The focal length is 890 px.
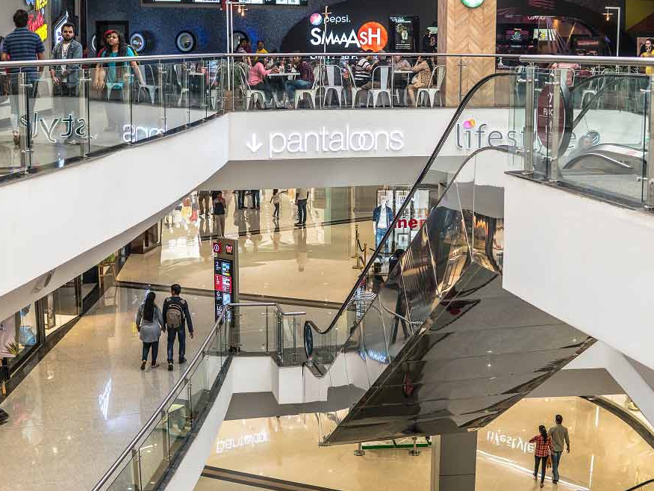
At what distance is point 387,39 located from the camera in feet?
82.4

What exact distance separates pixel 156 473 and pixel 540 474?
32.0 feet

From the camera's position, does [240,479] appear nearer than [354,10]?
Yes

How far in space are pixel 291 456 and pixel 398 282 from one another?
932cm

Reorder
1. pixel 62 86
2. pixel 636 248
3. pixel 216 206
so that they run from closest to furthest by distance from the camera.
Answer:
pixel 636 248, pixel 62 86, pixel 216 206

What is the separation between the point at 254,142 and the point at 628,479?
9.08 metres

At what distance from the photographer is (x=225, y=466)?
55.0ft

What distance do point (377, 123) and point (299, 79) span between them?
4.80 ft

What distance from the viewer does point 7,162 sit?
5.66 metres

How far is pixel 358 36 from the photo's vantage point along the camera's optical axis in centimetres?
2505

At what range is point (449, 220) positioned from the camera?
722cm

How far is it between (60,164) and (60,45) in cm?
422

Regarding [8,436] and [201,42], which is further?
[201,42]

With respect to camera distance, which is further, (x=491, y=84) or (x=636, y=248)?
(x=491, y=84)

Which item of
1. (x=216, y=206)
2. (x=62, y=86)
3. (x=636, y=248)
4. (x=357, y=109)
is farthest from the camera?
(x=216, y=206)

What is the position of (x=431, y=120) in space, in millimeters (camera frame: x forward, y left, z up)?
(14750, -1724, 2064)

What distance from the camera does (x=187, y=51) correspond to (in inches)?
983

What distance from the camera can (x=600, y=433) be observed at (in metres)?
18.2

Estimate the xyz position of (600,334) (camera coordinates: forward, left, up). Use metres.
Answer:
(4.72, -1.45, -0.47)

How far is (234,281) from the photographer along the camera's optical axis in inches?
594

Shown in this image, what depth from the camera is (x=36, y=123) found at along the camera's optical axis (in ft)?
19.9

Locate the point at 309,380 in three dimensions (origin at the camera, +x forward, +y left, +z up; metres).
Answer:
(13.53, 0.27, -2.05)

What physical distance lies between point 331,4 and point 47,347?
14.0 meters
